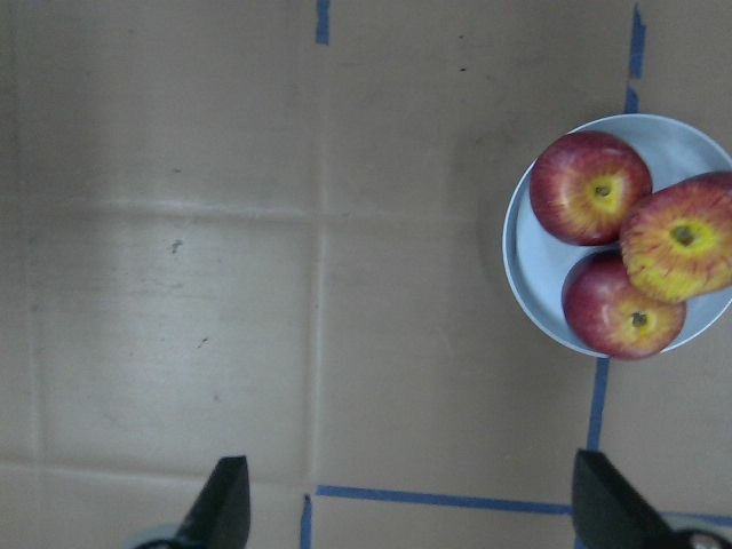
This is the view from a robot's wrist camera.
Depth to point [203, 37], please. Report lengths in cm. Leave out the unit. 41.0
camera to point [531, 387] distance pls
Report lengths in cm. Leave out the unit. 43.4
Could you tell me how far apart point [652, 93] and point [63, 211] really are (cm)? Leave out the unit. 47.5
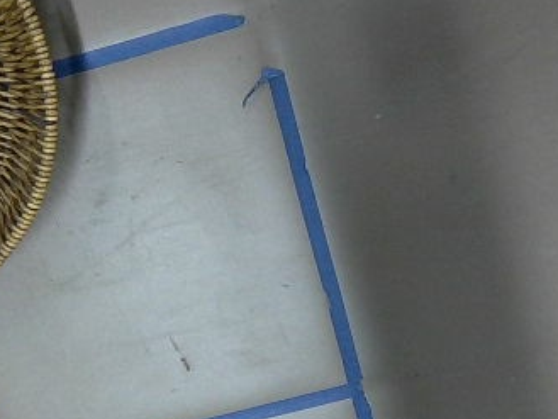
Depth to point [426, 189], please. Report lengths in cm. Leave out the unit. 46.1
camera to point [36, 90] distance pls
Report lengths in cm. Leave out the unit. 42.8
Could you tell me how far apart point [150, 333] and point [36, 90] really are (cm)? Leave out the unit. 15.8
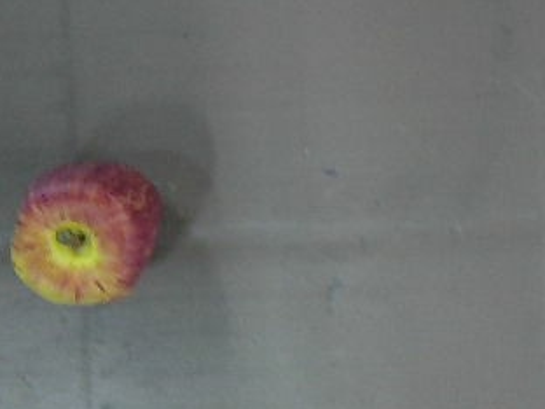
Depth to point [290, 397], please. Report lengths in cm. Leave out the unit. 43.3
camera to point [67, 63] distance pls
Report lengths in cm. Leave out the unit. 43.4
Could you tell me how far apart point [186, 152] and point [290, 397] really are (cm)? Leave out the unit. 14.1
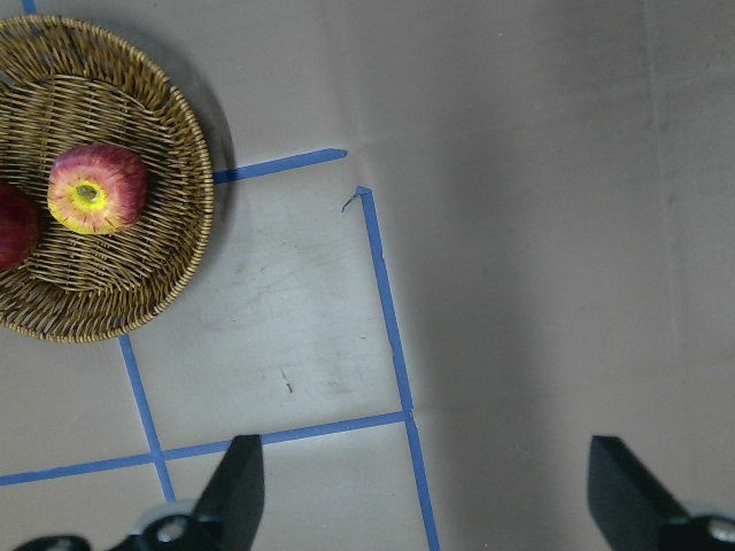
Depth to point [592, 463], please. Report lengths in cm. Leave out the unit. 14.3
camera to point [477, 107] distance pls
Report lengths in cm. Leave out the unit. 42.2
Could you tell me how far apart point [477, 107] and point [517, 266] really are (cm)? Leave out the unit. 13.4
